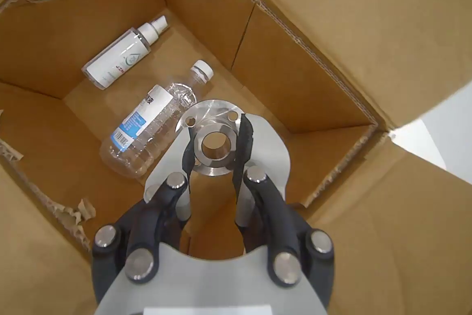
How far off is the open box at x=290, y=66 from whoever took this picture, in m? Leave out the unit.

0.18

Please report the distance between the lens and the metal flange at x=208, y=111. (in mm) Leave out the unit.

125

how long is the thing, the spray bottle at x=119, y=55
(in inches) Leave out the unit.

5

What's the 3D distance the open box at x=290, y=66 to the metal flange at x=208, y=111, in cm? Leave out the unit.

10

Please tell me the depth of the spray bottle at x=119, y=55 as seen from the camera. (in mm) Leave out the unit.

265

